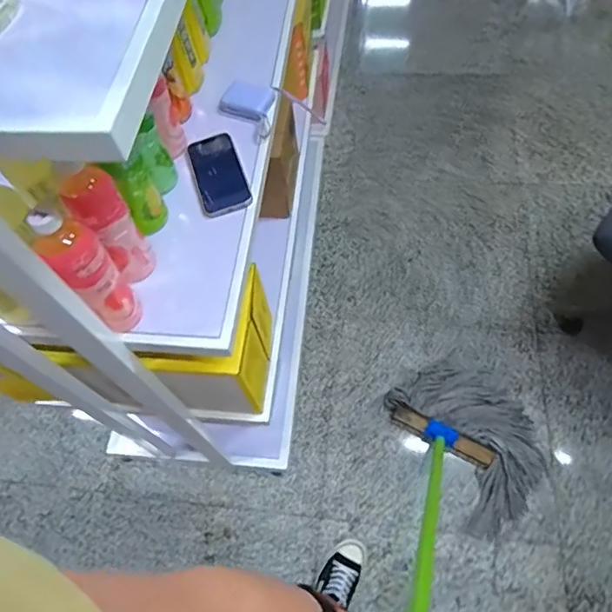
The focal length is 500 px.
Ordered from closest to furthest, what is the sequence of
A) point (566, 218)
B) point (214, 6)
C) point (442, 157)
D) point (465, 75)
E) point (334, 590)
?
point (214, 6) < point (334, 590) < point (566, 218) < point (442, 157) < point (465, 75)

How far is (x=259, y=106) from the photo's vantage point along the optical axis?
0.881 metres

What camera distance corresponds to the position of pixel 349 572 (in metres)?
1.220

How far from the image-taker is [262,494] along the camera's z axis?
1372mm

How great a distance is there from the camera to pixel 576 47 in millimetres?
2241

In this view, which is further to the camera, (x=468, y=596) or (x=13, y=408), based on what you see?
(x=13, y=408)

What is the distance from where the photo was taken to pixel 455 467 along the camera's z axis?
4.438ft

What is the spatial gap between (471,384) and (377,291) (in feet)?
1.366

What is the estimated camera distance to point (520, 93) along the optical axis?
2058 mm

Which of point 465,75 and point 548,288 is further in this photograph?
point 465,75

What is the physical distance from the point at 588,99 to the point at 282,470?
188.5 cm

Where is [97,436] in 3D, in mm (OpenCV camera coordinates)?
(-602, 378, 1457)

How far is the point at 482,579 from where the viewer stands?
1247mm

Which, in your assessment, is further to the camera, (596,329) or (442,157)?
(442,157)

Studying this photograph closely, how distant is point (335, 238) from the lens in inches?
69.04

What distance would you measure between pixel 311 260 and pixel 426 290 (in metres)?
0.388

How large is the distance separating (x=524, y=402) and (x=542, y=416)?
57 mm

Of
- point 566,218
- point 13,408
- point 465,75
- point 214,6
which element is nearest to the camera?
point 214,6

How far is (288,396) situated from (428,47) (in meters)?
1.736

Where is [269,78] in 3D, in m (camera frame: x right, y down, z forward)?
(-0.066, -0.416, 0.922)

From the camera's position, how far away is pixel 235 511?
1.361 metres

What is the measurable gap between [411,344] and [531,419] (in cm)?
39.1

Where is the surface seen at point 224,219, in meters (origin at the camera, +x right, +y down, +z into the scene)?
(-0.129, -0.138, 0.801)
